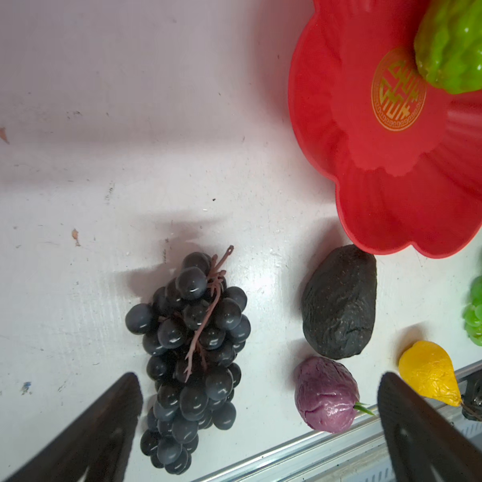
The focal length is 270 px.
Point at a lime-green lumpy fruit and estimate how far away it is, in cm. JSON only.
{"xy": [477, 37], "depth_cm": 17.7}
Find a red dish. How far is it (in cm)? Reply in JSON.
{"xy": [426, 158], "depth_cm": 25.4}
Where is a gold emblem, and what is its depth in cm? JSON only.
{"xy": [399, 89], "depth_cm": 22.8}
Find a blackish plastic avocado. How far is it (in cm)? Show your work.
Location: (341, 290)
Edges: (302, 299), (375, 303)
Span in pixels = sqrt((375 - 302)^2 + (303 - 299)^2) = 73 px
Real span: about 5.7 cm
Depth = focal length * real span / span in pixels = 270 * 5.7 / 73 = 21.1 cm
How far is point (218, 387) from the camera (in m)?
0.167
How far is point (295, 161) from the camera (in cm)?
21.4
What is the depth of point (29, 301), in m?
0.175
